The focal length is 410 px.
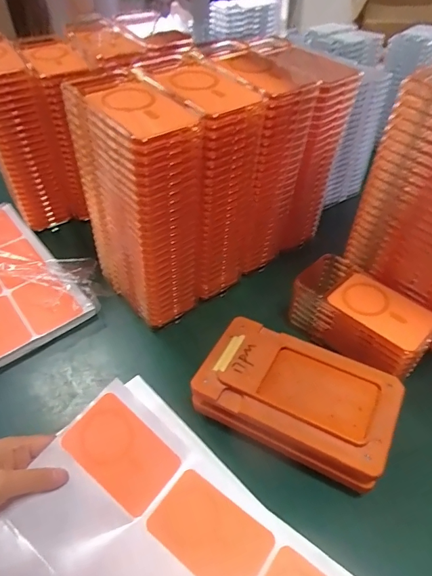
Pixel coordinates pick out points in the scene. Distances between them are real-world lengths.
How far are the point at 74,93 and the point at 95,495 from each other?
1.368ft

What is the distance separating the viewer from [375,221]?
1.645ft

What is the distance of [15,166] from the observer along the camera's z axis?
664 millimetres

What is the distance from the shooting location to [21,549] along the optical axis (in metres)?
0.372

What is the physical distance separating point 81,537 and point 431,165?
49.6cm

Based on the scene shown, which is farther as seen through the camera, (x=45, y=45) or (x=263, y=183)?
(x=45, y=45)

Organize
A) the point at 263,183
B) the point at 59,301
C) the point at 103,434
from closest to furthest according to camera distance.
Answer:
the point at 103,434
the point at 263,183
the point at 59,301

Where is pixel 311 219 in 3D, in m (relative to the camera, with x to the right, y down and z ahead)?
(0.151, -0.107, 0.645)

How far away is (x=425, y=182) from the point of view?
1.403 ft

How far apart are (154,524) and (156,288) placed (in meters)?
0.259

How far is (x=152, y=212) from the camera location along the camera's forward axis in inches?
16.64

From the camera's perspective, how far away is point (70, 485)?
39.7cm

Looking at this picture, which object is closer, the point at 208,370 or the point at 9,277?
the point at 208,370

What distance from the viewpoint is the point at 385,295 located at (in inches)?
19.56

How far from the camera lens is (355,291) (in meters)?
0.498

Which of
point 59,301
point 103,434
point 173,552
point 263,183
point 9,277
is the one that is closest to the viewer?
point 173,552

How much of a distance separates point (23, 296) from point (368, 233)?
0.497 m

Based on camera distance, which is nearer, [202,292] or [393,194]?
[393,194]

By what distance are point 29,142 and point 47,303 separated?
0.269 m

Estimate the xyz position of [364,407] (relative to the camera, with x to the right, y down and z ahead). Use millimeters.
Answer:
(149, 120, 410)

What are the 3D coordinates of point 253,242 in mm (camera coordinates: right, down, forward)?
(53, -64, 574)

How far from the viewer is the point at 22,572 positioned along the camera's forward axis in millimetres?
367

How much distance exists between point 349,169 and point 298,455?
541 mm
